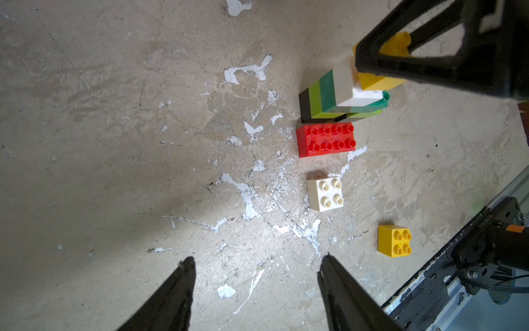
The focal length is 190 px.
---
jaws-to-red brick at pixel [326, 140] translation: Right: 2.8 inches, up: 0.6 inches, forward: 5.1 inches
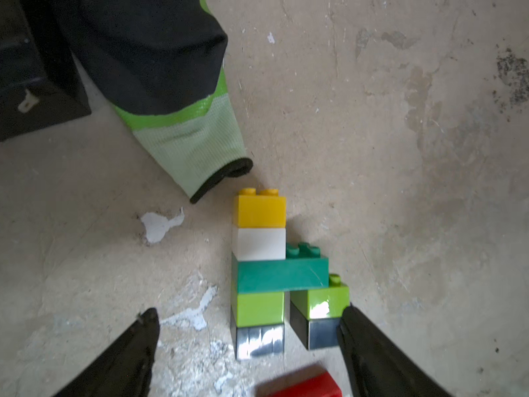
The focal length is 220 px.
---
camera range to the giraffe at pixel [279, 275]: 5.7 inches
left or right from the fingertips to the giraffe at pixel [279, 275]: Right
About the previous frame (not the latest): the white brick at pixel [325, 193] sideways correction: Right: 2.7 inches
